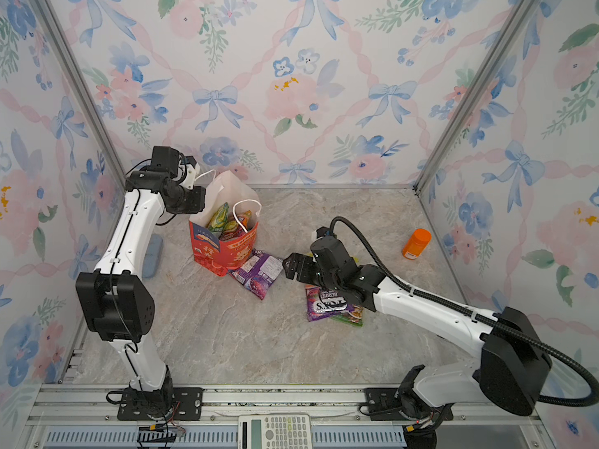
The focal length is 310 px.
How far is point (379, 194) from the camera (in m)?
1.214
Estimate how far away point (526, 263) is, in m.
0.771
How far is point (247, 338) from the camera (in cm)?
86.0
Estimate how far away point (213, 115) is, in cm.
102.8
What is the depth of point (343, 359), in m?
0.826
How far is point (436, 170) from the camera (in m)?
1.163
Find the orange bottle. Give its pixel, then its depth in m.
(419, 240), 0.950 m
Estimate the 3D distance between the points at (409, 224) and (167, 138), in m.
0.929
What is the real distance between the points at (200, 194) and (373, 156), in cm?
73.1
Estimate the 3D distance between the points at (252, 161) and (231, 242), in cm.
47.2
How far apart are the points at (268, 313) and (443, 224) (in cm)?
73.6
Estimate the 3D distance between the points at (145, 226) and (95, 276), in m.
0.116
